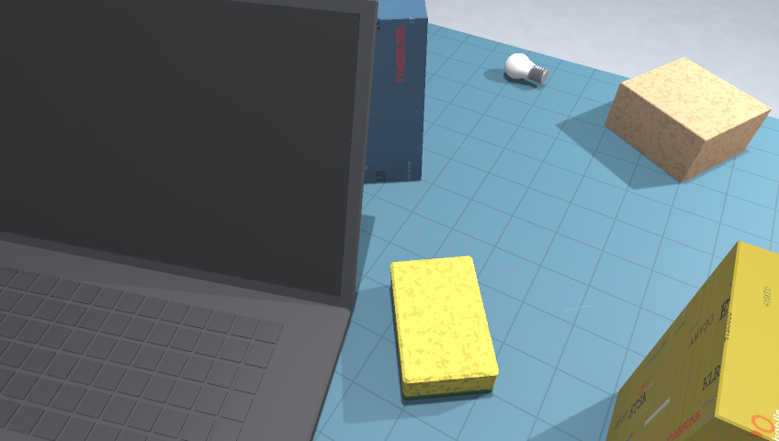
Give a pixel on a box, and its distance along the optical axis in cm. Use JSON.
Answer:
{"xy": [684, 118], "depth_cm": 46.8}

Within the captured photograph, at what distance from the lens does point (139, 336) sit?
0.379 meters

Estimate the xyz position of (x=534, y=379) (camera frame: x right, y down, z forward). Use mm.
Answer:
(102, 112, 366)

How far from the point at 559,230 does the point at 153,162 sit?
33.5 centimetres

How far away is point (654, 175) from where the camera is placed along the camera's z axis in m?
0.496

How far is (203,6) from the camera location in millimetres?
338

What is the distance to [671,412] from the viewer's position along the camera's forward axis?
0.229 metres

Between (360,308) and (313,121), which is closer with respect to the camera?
(313,121)

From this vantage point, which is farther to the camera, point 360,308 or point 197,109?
point 360,308

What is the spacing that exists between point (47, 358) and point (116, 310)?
0.173 ft

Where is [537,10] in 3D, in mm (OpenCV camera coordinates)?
(557, -788, 1951)

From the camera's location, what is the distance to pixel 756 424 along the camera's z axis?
17.9 centimetres

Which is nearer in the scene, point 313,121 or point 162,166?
point 313,121

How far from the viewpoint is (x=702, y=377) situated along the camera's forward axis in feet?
0.686

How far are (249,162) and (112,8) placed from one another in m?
0.136

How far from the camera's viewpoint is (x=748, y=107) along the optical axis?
1.561 ft

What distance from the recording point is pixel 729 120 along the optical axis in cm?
46.4

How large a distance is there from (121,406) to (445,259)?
246 mm

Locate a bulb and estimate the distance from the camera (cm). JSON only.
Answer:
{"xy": [524, 69], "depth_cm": 58.0}
